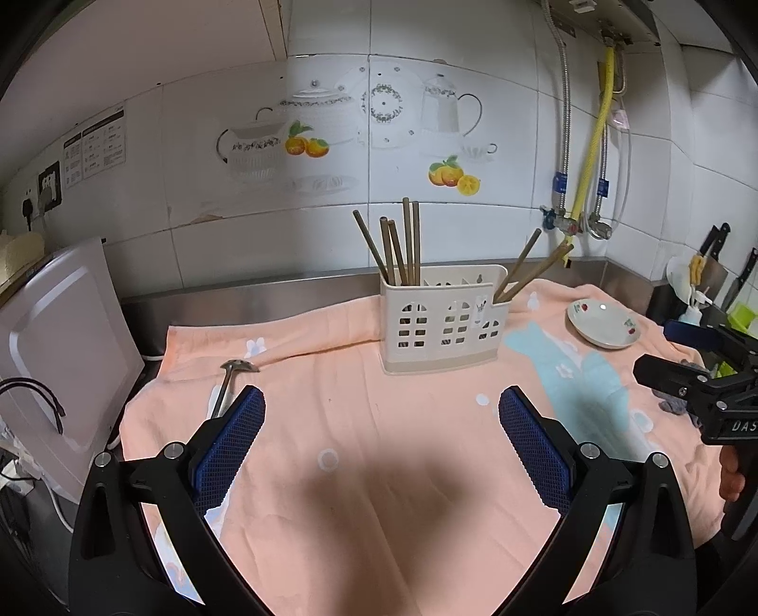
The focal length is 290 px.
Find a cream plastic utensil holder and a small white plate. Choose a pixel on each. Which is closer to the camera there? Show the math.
Cream plastic utensil holder: at (443, 323), depth ≈ 39.1 cm
Small white plate: at (609, 326), depth ≈ 50.4 cm
Depths: 39.1 < 50.4
Closer to the camera: cream plastic utensil holder
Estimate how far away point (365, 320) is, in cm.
47.2
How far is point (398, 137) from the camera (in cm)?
39.9
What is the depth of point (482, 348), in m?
0.43
